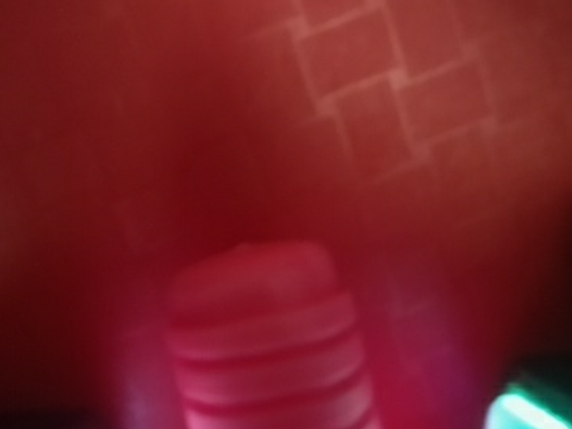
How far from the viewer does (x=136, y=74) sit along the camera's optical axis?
0.07m

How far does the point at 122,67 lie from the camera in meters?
0.07

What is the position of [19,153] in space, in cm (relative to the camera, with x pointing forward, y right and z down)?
(6.8, -3.5, -0.8)

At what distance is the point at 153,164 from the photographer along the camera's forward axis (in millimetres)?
68

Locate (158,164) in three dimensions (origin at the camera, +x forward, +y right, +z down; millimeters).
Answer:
(68, -17, -7)

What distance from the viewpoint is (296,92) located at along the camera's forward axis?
0.07m

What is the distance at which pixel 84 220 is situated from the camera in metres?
0.07

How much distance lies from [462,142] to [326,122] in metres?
0.02

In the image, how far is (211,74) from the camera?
0.07 meters

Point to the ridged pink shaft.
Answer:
(287, 414)

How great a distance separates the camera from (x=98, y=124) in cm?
6.8

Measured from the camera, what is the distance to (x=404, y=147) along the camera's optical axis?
0.07m

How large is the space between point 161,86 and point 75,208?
1.9cm
